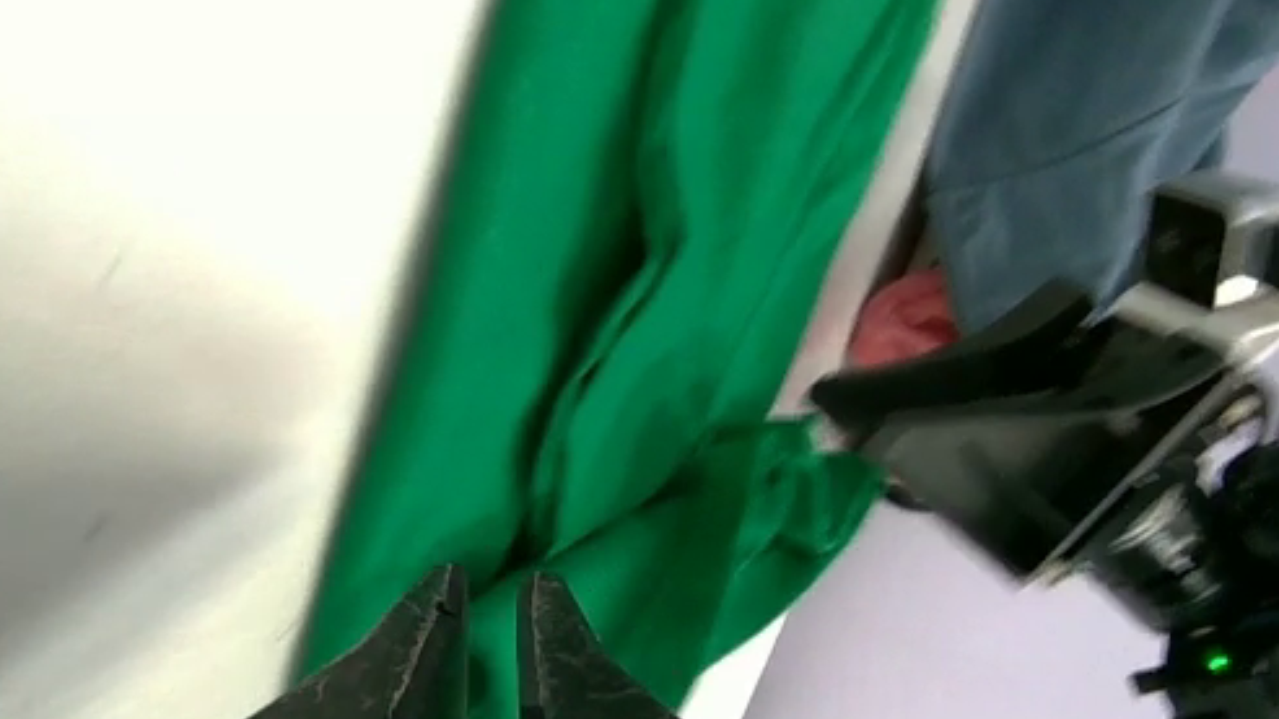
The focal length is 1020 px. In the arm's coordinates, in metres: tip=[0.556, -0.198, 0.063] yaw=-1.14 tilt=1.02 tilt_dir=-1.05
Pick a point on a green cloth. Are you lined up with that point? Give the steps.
Green cloth: pixel (712, 24)
Where the gripper would land if lowered vertically: (305, 498)
Gap right in the picture: about 0.107 m
Gap up in the picture: about 0.040 m
Picture right, in the arm's axes = (cos(yaw), sin(yaw)) = (cos(-1.14), sin(-1.14)) = (0.418, -0.909)
Picture up, in the arm's axes = (-sin(yaw), cos(yaw)) = (0.909, 0.418)
Move = gap right * picture right + gap up * picture up = 0.107 * (0.418, -0.909) + 0.040 * (0.909, 0.418) = (0.081, -0.081) m
Target = tip + move = (0.556, -0.198) + (0.081, -0.081) = (0.637, -0.279) m
Length of the move = sqrt(0.081^2 + (-0.081)^2) = 0.115 m
Lined up (within 0.02 m)? 0.115 >= 0.02, so no
